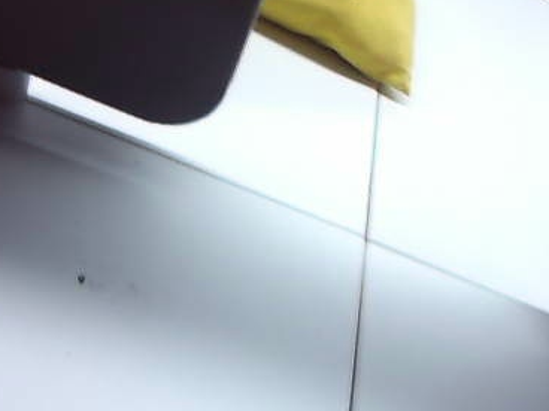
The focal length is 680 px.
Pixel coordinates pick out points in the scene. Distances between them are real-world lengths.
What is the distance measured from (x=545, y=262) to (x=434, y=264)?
0.306 ft

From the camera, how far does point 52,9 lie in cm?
31.0

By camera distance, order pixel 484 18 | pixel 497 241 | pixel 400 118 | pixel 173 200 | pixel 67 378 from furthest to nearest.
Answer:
pixel 484 18 > pixel 400 118 > pixel 497 241 > pixel 173 200 > pixel 67 378

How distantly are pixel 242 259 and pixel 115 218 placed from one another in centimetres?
6.1

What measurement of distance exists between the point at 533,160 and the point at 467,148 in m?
0.070

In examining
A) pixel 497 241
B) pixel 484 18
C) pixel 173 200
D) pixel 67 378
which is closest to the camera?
pixel 67 378

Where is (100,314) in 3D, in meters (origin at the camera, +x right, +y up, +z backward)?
(-0.068, -0.043, -0.276)

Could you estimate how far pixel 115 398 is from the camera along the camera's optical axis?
0.251 m

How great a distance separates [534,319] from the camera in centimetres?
37.2

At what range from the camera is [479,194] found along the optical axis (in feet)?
1.501

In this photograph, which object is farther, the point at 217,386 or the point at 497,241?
the point at 497,241

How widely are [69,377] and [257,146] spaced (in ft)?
0.622

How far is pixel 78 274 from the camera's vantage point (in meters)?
0.288

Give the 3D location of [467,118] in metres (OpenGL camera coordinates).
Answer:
(0.159, 0.072, -0.544)

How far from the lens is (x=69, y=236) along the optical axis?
0.303 meters

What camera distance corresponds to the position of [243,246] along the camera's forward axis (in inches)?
13.15

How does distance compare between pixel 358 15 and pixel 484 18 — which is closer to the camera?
pixel 358 15

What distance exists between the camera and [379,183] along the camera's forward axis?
421 mm

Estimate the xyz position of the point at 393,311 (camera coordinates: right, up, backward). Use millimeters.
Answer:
(59, -53, -336)

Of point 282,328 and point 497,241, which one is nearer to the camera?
point 282,328

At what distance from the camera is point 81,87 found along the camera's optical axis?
1.087 feet

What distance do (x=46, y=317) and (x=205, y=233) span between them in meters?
0.088

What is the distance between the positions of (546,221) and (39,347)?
346mm
